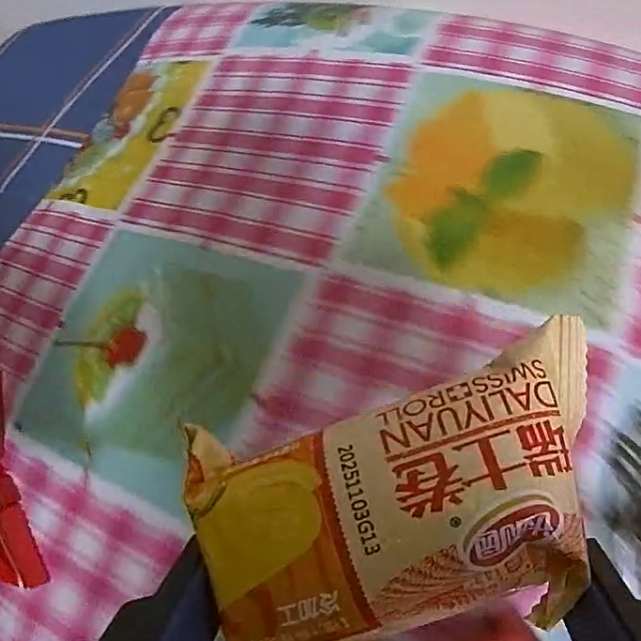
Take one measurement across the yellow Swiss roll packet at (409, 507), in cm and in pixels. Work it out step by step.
Physical size ≈ 7.1 cm
Endpoints: (204, 559), (574, 466)
Apparent size = sqrt((574 - 204)^2 + (559 - 466)^2) = 382 px
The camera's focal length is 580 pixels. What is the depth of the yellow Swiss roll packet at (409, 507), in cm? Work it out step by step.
Distance = focal length * physical size / apparent size = 580 * 7.1 / 382 = 10.8 cm
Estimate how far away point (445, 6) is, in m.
0.273
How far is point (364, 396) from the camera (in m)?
0.218
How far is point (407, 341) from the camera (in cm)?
22.3
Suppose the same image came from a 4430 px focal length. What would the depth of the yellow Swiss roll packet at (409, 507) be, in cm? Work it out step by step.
Distance = focal length * physical size / apparent size = 4430 * 7.1 / 382 = 82.3 cm
